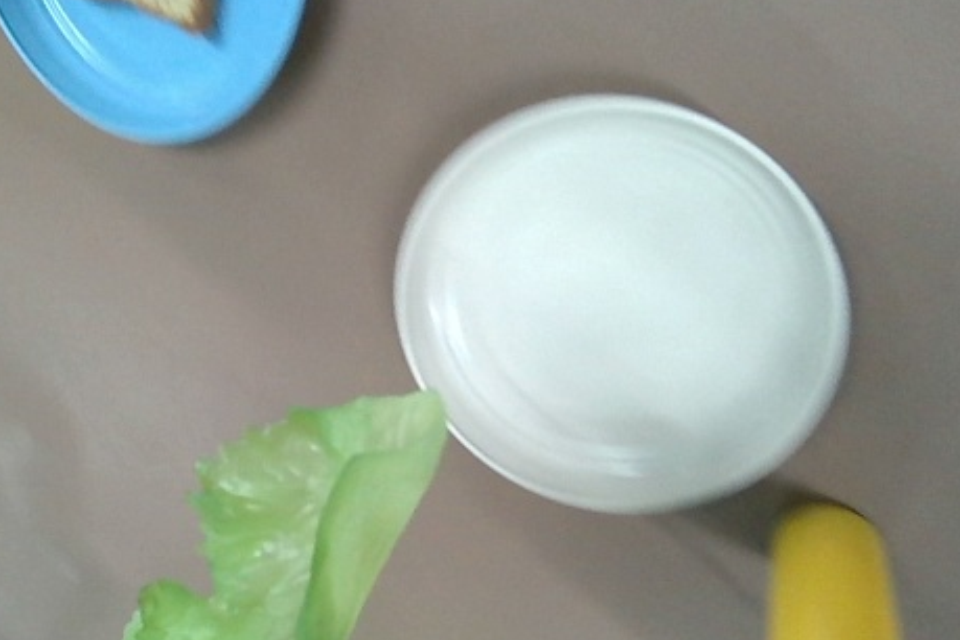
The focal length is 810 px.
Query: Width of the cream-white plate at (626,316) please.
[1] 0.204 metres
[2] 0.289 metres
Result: 1
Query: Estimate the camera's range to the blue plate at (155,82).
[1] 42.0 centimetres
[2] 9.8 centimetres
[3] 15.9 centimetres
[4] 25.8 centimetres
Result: 1
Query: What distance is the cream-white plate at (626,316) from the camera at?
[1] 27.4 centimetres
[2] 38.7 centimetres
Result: 2
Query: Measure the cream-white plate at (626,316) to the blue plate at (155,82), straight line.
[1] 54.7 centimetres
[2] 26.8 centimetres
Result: 2
